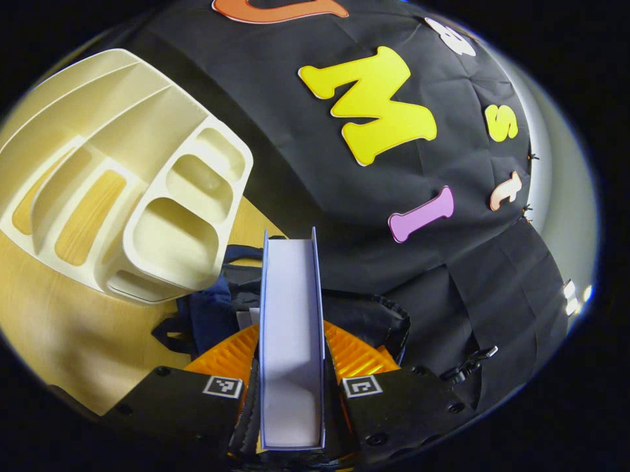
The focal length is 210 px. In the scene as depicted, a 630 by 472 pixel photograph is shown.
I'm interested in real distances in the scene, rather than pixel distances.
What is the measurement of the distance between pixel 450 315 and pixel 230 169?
1.316 meters

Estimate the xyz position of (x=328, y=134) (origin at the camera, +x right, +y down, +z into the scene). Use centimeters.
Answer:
(3.9, -28.1, 45.9)

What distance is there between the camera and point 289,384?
3.19 inches

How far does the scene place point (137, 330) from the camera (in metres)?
0.166

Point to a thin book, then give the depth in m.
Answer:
[291, 288], 0.122 m

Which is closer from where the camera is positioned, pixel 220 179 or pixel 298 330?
pixel 298 330

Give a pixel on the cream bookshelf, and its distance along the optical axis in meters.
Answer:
(121, 177), 0.215 meters

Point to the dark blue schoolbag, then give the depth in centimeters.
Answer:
(209,314), 26.6 centimeters

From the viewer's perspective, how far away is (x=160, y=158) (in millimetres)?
228

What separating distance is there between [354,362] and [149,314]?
267mm

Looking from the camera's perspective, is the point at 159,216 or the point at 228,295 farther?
the point at 228,295

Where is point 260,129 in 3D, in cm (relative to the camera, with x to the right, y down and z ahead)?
(-11.8, -27.9, 41.1)

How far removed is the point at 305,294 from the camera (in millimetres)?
120

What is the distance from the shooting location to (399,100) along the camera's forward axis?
39.9 cm

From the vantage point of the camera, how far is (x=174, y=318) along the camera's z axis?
8.70 inches

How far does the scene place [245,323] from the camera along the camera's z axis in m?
0.325

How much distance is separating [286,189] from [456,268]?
0.980m

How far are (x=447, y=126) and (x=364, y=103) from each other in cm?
29.4

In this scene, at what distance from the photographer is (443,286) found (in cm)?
92.1
